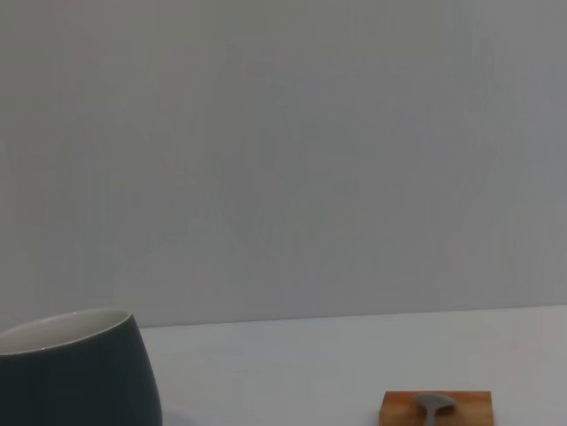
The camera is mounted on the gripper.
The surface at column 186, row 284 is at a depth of 58.7 cm.
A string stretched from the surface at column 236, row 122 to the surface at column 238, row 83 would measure 3.8 cm.
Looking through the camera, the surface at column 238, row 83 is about 52.5 cm away.
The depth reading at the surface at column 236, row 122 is 53.5 cm.
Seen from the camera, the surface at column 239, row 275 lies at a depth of 57.3 cm.
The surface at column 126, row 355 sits 30.0 cm from the camera.
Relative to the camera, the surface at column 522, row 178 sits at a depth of 50.7 cm.
